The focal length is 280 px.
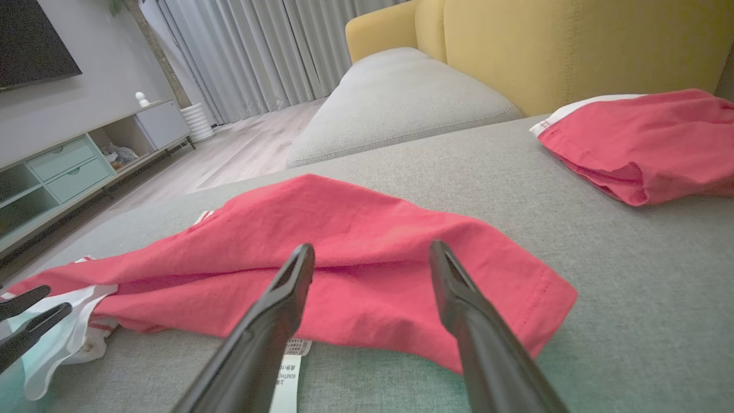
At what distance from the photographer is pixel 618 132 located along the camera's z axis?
233 millimetres

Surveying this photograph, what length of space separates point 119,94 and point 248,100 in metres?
1.409

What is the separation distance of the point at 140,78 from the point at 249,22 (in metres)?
1.303

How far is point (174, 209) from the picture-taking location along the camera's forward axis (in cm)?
44.1

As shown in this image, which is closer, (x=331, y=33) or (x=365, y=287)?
(x=365, y=287)

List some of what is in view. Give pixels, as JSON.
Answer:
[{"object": "garment", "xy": [321, 253]}]

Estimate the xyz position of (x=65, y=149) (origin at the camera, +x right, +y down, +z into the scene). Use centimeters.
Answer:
(-188.9, -49.9, 167.6)

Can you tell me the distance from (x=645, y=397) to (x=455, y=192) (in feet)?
0.611

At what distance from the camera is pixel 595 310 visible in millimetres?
154

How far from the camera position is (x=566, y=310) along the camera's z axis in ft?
0.428

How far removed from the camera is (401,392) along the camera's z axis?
149 millimetres

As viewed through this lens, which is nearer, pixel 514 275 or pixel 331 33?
pixel 514 275

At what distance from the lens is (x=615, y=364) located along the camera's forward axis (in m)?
0.133

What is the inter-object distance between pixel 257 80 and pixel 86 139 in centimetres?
211.4

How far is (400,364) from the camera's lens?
0.158 meters

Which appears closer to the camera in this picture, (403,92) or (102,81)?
(403,92)

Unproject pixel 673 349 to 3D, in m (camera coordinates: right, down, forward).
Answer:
(0.150, 0.059, 0.131)

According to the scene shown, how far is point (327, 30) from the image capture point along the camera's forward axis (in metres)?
3.136
